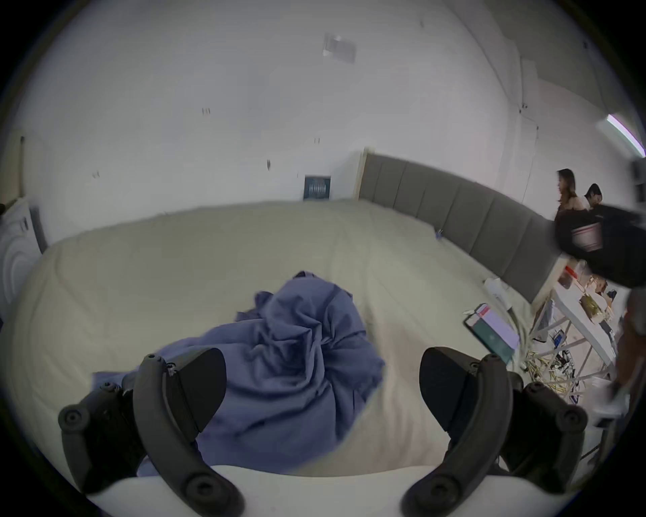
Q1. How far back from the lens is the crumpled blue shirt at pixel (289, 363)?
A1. 232 millimeters.

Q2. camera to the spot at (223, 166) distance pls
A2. 807 millimeters.

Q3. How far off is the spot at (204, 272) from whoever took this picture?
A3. 392 millimeters.

